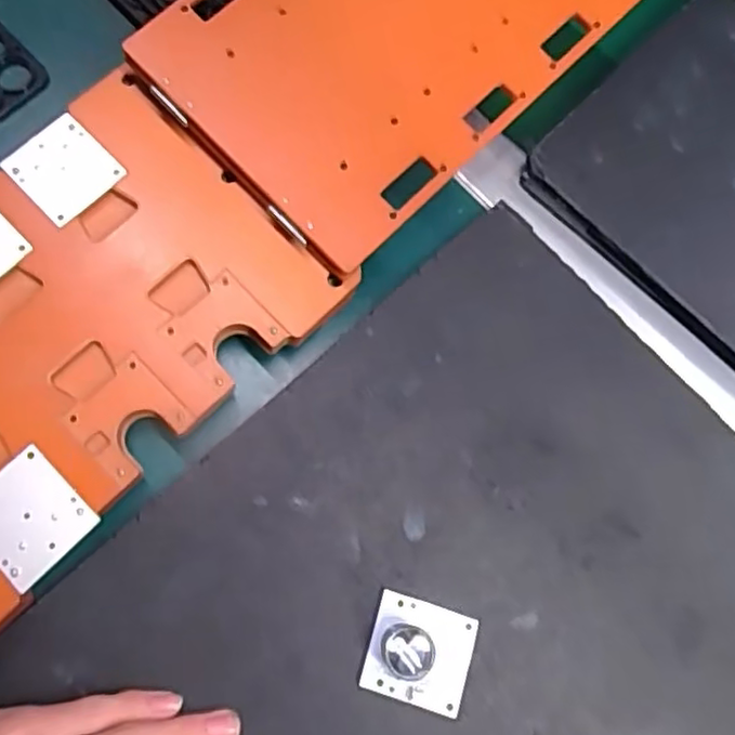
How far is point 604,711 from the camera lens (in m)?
0.35

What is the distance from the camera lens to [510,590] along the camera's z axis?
35.8 centimetres

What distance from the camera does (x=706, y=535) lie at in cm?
37.7

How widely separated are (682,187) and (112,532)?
35.7 centimetres

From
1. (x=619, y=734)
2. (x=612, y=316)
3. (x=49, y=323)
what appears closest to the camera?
(x=49, y=323)

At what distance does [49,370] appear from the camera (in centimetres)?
31.2

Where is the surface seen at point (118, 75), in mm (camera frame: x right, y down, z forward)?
(-129, -152, 343)

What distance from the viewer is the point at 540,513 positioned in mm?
367

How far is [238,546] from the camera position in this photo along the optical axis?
1.102ft

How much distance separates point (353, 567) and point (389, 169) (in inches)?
7.66

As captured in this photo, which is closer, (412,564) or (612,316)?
(412,564)

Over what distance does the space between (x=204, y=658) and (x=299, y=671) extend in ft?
0.15

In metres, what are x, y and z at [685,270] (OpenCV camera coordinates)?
(0.169, -0.054, 0.403)

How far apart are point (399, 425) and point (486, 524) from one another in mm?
63

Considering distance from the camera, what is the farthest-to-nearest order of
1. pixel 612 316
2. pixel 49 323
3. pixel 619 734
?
pixel 612 316, pixel 619 734, pixel 49 323

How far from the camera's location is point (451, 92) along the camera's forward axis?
1.167 ft

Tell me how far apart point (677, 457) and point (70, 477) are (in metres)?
0.30

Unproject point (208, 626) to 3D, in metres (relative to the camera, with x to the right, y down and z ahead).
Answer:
(-0.076, 0.120, 0.328)

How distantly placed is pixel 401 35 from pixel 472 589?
0.909 feet

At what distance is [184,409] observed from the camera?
32.3cm

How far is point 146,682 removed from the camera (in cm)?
32.1

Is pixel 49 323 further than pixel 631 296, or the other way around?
pixel 631 296

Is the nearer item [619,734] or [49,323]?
[49,323]
